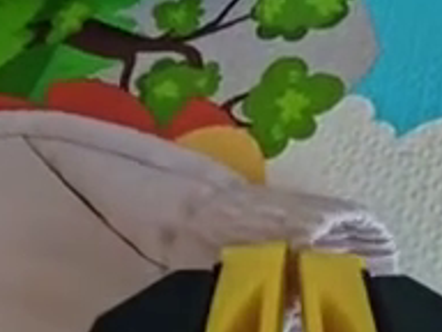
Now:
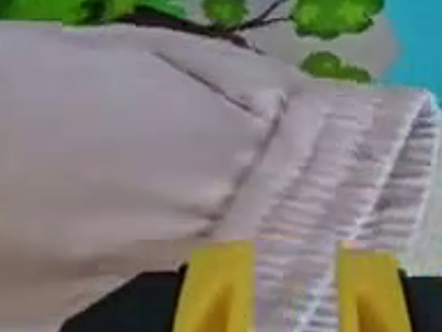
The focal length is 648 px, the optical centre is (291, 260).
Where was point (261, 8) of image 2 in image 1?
[219, 6]
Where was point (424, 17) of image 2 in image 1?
out of view
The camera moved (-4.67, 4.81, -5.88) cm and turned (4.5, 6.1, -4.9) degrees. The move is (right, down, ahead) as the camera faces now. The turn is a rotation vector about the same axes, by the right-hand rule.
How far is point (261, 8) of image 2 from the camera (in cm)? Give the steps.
Same point in image 1: (219, 6)
Lens distortion: too large to triangulate
Estimated depth ≈ 41.7 cm
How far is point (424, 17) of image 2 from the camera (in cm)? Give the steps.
Same point in image 1: out of view, so can't triangulate
Estimated depth ≈ 39.2 cm
